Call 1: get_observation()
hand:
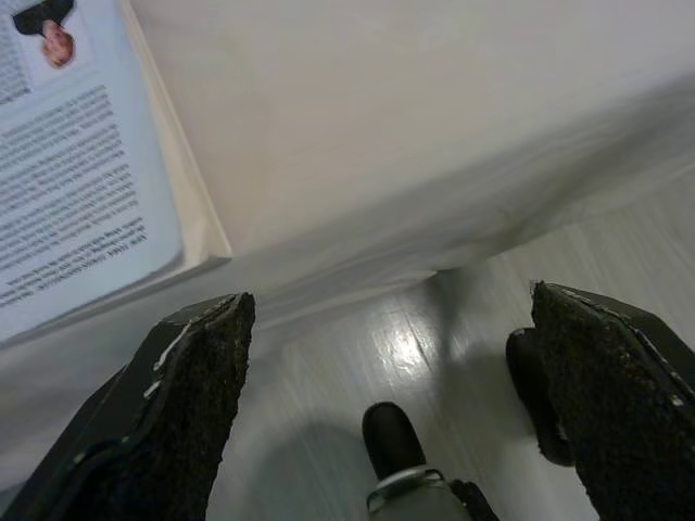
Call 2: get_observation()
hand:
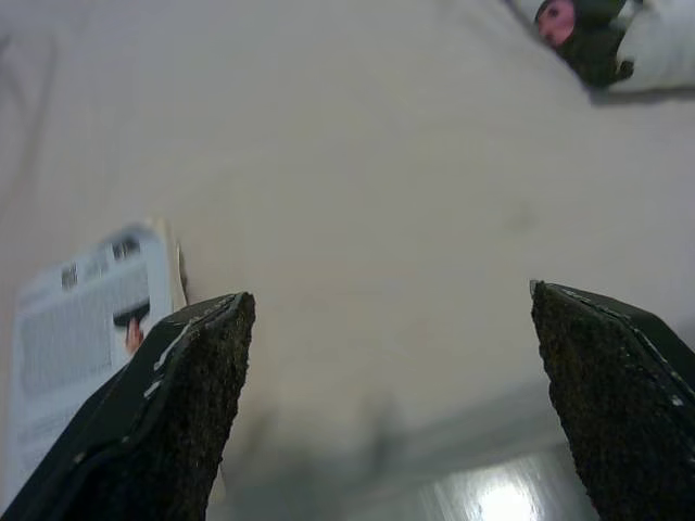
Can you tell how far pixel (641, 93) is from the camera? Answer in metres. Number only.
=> 0.37
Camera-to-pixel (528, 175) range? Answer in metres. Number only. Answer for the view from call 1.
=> 0.27
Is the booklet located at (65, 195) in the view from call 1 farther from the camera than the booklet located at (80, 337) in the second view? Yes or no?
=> no
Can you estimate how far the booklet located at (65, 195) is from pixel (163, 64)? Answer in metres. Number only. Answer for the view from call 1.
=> 0.08
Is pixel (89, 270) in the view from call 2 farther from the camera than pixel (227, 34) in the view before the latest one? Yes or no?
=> yes
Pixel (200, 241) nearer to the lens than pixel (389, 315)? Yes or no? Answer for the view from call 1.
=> yes
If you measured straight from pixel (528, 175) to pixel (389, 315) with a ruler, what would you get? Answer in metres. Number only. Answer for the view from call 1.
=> 0.42
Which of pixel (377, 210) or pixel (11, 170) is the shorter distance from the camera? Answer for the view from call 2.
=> pixel (377, 210)
